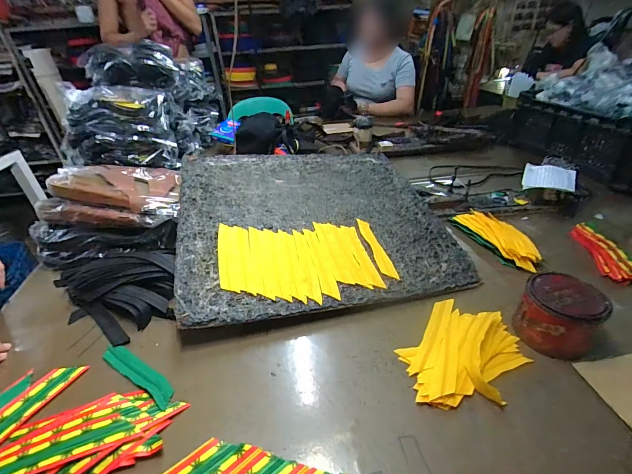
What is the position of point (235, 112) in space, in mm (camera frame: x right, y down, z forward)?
(-487, -755, 1992)

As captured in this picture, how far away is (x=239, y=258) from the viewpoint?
0.630 meters

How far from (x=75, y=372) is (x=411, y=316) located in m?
0.556

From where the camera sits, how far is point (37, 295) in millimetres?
674

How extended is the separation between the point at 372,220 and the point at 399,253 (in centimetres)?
11.6

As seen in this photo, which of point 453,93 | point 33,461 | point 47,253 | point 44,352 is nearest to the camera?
point 33,461

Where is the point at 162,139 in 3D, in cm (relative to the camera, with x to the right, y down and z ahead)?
(-41.9, -26.7, 90.0)

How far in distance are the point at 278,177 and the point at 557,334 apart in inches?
26.00

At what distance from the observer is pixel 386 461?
403mm

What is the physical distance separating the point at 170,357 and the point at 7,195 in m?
1.979

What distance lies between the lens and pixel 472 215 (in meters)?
0.801

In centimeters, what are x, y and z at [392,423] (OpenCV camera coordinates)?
(10.1, 24.7, 43.5)

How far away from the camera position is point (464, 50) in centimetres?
221.1

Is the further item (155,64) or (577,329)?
(155,64)

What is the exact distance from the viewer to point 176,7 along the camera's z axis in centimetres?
179.3

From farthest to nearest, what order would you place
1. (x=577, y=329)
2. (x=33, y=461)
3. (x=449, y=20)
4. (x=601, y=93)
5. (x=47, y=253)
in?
(x=449, y=20) → (x=601, y=93) → (x=47, y=253) → (x=577, y=329) → (x=33, y=461)

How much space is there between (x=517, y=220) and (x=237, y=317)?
75.1cm

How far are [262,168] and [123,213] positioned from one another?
13.87 inches

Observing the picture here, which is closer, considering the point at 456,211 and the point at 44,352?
the point at 44,352

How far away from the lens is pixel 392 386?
47.8cm

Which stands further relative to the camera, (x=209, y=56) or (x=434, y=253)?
(x=209, y=56)

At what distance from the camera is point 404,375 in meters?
0.489

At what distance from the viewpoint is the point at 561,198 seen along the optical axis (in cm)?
85.4
